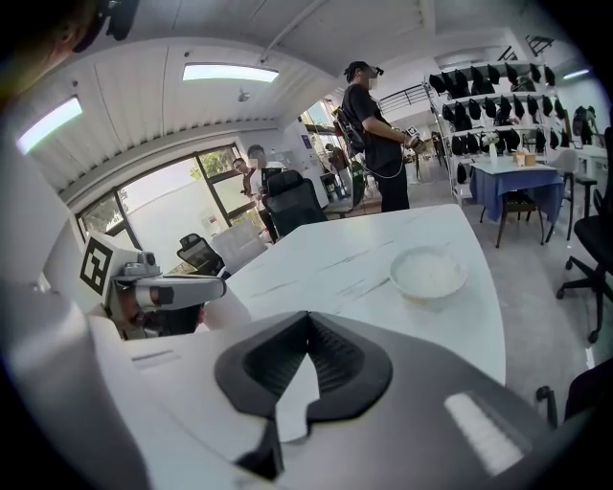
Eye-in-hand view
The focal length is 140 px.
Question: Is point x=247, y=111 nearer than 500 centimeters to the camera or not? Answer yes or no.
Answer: Yes

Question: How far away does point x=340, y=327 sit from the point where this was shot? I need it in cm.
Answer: 8.7 centimeters

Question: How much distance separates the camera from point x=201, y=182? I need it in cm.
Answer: 240.7 centimeters

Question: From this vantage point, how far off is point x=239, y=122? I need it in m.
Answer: 2.484 meters

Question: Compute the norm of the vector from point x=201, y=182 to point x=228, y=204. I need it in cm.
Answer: 72.4 centimeters

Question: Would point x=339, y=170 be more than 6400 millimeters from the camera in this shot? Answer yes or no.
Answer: No

